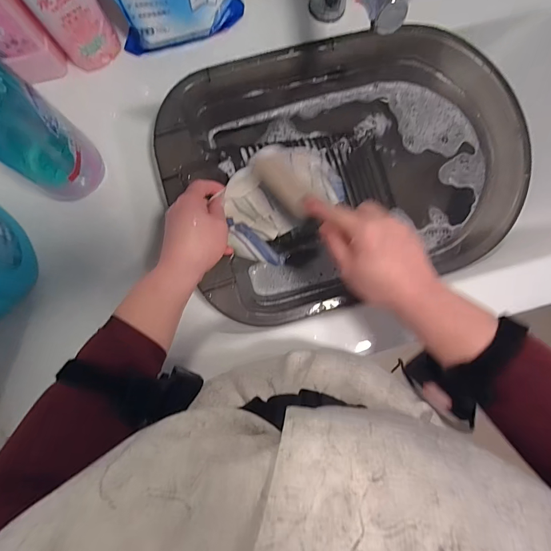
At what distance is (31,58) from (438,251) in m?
0.55

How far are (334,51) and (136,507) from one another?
20.56 inches

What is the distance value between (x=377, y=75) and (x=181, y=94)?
292 mm

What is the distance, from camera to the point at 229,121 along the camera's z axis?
51.4 cm

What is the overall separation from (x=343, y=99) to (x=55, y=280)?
471 mm

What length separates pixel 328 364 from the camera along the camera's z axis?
0.32 meters

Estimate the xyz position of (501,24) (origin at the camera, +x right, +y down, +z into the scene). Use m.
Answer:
(0.333, -0.370, 0.522)

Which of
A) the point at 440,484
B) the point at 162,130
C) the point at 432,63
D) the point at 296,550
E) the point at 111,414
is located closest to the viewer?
the point at 296,550

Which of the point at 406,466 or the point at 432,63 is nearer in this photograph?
the point at 406,466

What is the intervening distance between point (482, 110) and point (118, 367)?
565 millimetres

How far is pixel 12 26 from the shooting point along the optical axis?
14.74 inches

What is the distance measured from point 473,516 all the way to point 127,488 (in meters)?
0.14

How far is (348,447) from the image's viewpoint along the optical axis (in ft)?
0.54

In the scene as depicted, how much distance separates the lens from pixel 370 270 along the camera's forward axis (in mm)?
331

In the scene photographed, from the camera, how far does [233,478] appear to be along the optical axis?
148 millimetres

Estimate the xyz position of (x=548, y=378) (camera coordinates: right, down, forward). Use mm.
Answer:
(216, 81, 281)

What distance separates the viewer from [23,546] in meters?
0.13

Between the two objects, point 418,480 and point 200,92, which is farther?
point 200,92

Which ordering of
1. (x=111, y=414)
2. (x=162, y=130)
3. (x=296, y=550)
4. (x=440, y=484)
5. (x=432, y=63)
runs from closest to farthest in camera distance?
1. (x=296, y=550)
2. (x=440, y=484)
3. (x=111, y=414)
4. (x=162, y=130)
5. (x=432, y=63)

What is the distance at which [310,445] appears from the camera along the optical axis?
0.526 ft

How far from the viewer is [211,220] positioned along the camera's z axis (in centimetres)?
36.2

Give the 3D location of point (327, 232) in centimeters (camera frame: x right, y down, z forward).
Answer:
(5.5, -4.5, 37.1)

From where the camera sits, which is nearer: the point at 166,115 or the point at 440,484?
the point at 440,484
